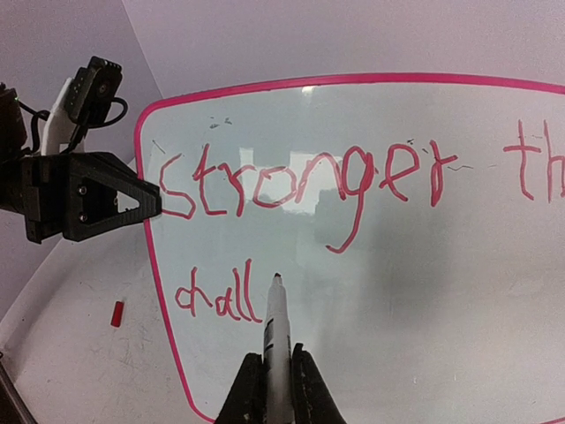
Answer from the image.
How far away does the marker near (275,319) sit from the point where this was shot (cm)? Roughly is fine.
About 12 centimeters.
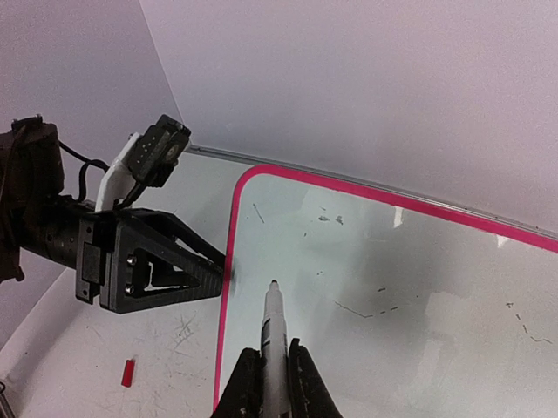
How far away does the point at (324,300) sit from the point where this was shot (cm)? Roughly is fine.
About 17 centimeters.
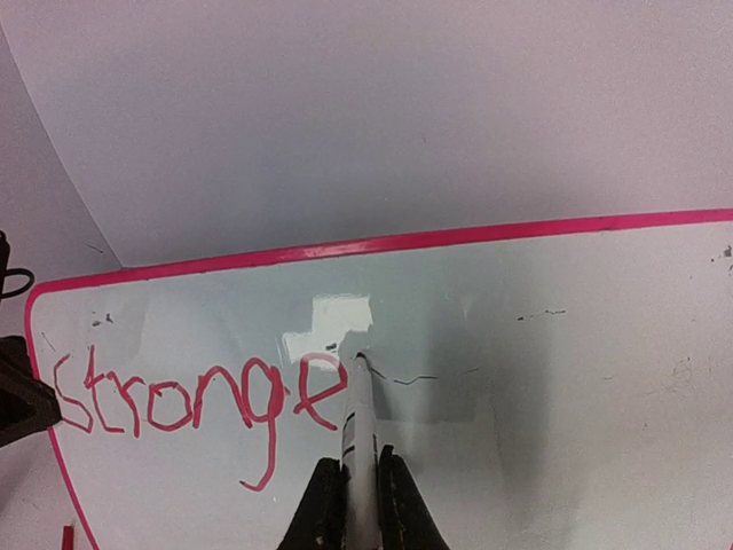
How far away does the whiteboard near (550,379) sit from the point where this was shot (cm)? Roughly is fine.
About 14 centimeters.
